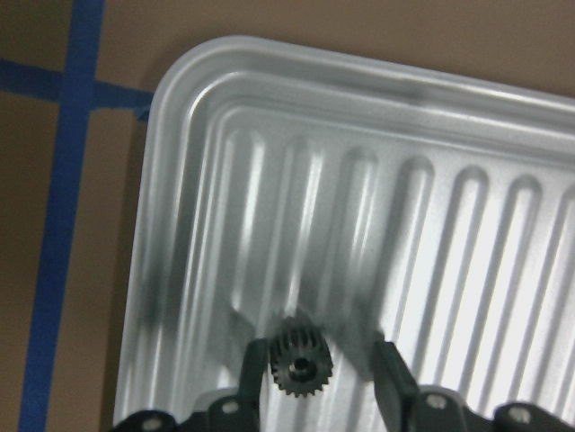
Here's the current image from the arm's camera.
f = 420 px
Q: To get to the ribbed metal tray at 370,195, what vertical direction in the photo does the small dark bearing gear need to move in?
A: Up
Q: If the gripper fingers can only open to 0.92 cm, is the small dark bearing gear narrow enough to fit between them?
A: No
